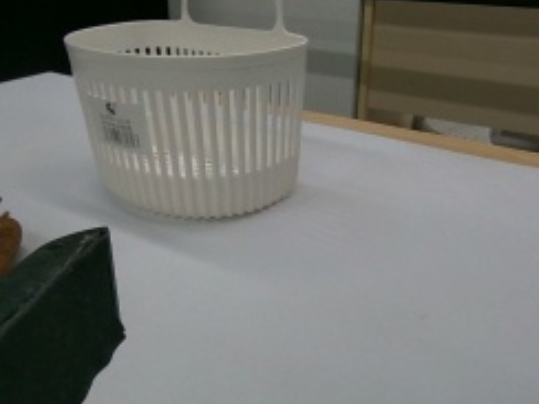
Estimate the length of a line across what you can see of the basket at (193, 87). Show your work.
Real size ≈ 13.7 cm
Edges: (85, 117), (304, 62)
Size in the image = √((304 - 85)² + (117 - 62)²) = 226 px
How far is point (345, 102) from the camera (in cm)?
154.8
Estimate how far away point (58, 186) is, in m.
0.340
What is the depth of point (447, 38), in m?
1.328
